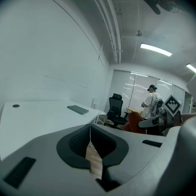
Along the camera's viewing axis, point column 59, row 128 is twenty-eight centimetres out.
Along the camera's viewing axis, the notebook at column 79, row 109 is sixty-seven centimetres out.
Along the camera's viewing axis, point column 113, row 126 is one hundred ninety-nine centimetres out.
Along the camera's viewing axis, point column 90, row 80 is one hundred sixty-five centimetres out.
Along the camera's viewing axis, point column 116, row 127 is two hundred one centimetres out.
